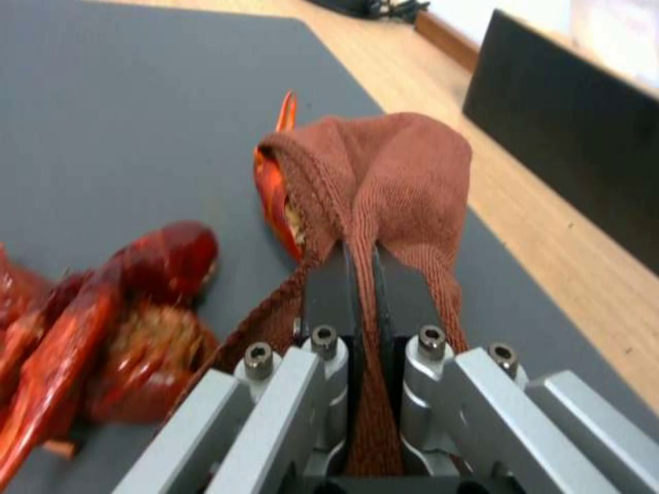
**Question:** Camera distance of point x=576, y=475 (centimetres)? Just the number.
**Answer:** 5.5

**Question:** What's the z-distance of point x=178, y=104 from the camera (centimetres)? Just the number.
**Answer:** 27.9

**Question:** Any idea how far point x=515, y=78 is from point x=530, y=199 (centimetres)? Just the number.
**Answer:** 8.5

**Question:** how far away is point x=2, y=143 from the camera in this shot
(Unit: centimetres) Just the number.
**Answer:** 21.6

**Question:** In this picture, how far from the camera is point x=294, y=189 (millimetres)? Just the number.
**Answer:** 161

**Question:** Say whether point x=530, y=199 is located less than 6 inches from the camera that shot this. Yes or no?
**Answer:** no

